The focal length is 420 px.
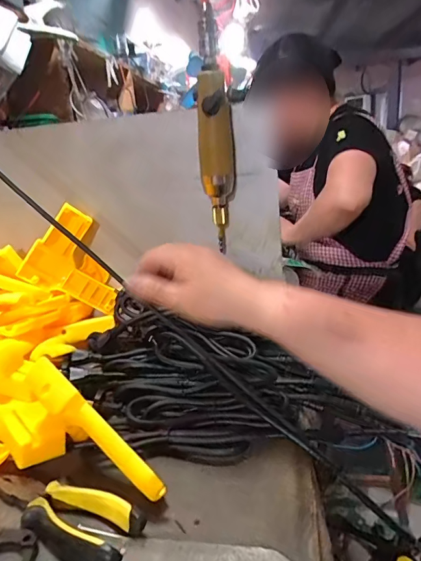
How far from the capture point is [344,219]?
0.893 m

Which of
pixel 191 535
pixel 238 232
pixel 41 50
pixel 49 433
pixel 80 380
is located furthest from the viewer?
pixel 41 50

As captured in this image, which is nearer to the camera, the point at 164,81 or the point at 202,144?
the point at 202,144

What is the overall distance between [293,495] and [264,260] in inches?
12.04

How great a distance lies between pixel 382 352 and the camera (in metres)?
0.333

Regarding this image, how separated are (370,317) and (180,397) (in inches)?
8.79

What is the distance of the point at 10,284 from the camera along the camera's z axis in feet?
1.832

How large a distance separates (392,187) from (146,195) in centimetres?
83.6

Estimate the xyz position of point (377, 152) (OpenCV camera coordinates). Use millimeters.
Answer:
(413, -317, 1037)

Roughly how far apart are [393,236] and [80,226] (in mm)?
1087

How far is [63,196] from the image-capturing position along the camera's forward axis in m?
0.599

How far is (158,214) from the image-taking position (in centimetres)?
58.6

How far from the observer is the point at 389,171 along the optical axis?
3.648 ft

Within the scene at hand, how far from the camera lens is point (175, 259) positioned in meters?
0.365

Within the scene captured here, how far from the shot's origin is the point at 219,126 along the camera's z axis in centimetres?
48.5

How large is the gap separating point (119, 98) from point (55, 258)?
119.0cm

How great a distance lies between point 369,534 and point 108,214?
44.20 inches

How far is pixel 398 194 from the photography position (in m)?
1.172

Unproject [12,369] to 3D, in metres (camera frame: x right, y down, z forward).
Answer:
(-0.210, 0.094, 0.444)

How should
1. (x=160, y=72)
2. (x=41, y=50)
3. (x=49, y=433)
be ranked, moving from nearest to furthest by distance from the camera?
1. (x=49, y=433)
2. (x=41, y=50)
3. (x=160, y=72)

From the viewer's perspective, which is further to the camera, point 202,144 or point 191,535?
point 202,144

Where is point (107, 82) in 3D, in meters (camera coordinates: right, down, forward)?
(-0.351, -0.677, 1.433)

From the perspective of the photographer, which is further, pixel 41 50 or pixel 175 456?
pixel 41 50
